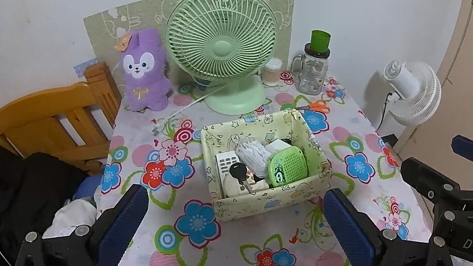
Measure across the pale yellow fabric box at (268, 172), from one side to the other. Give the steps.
Physical size ≈ 17.6 cm
Edge pixels: (255, 115), (277, 208)
Size in the image = √((277 − 255)² + (208 − 115)²) = 96 px
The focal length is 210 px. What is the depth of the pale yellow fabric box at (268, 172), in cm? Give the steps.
Distance = focal length × physical size / size in the image = 210 × 17.6 / 96 = 38.5 cm
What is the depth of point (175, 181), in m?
0.416
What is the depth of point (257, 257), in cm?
30.9
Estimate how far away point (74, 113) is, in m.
0.574
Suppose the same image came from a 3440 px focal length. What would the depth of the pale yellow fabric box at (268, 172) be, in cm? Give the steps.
Distance = focal length × physical size / size in the image = 3440 × 17.6 / 96 = 630.7 cm
